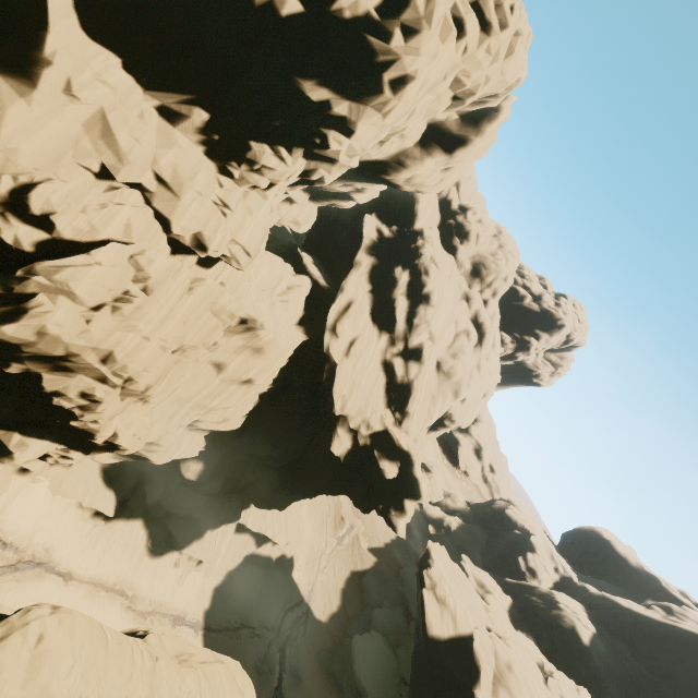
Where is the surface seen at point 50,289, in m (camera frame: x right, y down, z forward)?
(-10.75, -2.14, 12.58)

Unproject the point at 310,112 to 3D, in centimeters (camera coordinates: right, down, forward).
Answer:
(-177, -1078, 1593)

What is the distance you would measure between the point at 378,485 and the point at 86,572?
71.9ft

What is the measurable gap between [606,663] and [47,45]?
7652 centimetres

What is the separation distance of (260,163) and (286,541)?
40779 millimetres

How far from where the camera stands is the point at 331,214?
133 feet

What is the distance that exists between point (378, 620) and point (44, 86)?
58486 mm

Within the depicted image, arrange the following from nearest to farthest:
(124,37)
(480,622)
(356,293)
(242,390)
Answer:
(124,37), (242,390), (356,293), (480,622)

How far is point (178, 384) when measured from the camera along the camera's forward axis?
20453mm

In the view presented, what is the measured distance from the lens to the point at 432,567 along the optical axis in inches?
1474

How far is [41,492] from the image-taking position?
22.8m

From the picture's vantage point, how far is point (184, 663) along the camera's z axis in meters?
17.2

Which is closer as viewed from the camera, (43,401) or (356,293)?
(43,401)

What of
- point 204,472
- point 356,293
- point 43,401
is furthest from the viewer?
point 356,293

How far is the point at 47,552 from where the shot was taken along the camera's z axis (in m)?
22.0

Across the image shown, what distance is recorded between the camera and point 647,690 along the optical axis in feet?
148

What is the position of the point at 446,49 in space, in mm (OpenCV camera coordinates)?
(4350, -13343, 15555)

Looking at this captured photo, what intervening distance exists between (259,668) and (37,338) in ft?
123

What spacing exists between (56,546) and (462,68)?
1439 inches

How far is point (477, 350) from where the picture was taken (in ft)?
129

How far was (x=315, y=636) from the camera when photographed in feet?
136

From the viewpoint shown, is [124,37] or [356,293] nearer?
[124,37]

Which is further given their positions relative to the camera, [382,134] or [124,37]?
[382,134]
